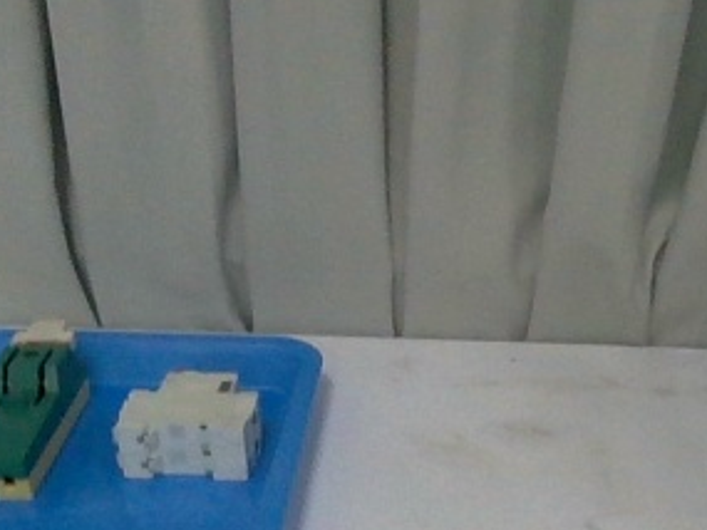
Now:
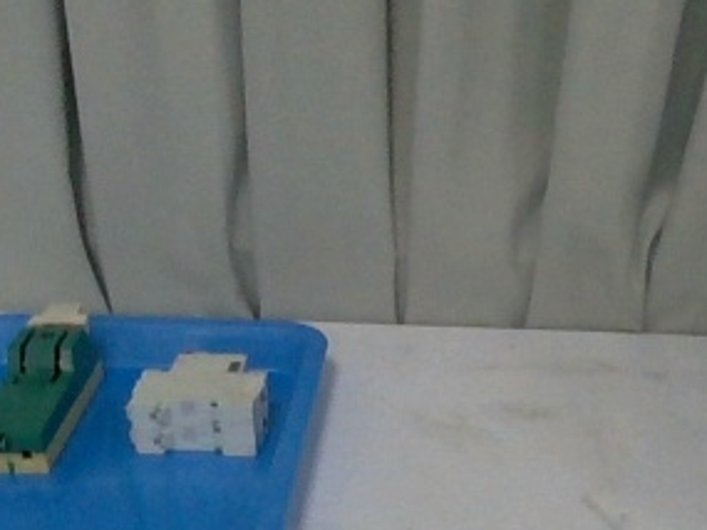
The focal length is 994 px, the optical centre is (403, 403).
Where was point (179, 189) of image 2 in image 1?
[168, 200]
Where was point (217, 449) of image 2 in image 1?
[207, 473]
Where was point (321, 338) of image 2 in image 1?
[315, 354]
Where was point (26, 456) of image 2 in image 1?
[8, 483]
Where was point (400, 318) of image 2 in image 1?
[398, 331]
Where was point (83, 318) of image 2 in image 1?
[68, 334]
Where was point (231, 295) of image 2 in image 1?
[224, 308]
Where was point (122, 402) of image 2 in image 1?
[109, 424]
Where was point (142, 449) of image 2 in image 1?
[130, 473]
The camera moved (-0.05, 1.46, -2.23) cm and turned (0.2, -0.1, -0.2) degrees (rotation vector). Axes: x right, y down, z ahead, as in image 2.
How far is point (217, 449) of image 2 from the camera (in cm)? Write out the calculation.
In image 1: (207, 473)
Lens distortion: small
Without the rotation = (207, 473) rotated by (-0.2, 0.1, 0.2) degrees = (209, 476)
Disparity in y = 476 - 449 = 27 px
Pixels from centre = 476 - 403 = 73 px
Depth = (focal length · move down - pixels from centre · move ahead) / disparity = (994 · 1.46 - 73 · (-2.23)) / 27 = (1451.24 - (-162.79)) / 27 = 1614.03 / 27 = 59.8 cm
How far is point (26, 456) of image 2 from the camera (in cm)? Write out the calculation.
In image 1: (8, 483)
Lens distortion: small
Without the rotation = (8, 483) rotated by (-0.2, 0.1, 0.2) degrees = (10, 485)
Disparity in y = 485 - 456 = 29 px
Pixels from centre = 485 - 403 = 82 px
Depth = (focal length · move down - pixels from centre · move ahead) / disparity = (994 · 1.46 - 82 · (-2.23)) / 29 = (1451.24 - (-182.86)) / 29 = 1634.1 / 29 = 56.3 cm
